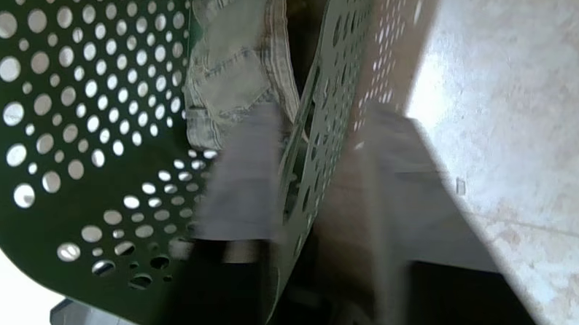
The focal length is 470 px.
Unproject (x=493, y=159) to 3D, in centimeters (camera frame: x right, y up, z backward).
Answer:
(23.8, 0.4, -56.1)

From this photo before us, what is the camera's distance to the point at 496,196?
574 mm

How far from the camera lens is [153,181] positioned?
531mm

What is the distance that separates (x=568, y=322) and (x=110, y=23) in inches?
24.68

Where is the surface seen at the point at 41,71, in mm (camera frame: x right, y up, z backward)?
(-219, 80, -406)

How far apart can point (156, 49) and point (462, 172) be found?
1.276ft

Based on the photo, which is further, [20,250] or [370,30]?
[370,30]

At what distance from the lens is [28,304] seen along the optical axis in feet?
3.383

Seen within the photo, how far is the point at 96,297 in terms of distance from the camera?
406mm

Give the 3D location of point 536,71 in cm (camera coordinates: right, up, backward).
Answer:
(26.8, 10.0, -51.4)

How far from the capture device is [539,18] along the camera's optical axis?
0.496 meters

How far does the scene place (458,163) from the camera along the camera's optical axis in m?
0.576

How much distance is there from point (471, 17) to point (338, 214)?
29.8cm

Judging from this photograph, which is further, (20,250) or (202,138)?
(202,138)

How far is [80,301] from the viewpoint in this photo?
0.402 meters

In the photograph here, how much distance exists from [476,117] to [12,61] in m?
0.478

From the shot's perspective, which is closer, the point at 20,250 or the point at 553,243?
the point at 20,250

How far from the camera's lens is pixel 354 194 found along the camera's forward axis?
0.630 m

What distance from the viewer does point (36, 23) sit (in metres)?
0.388

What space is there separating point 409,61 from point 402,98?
0.045 m

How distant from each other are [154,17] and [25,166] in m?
0.207
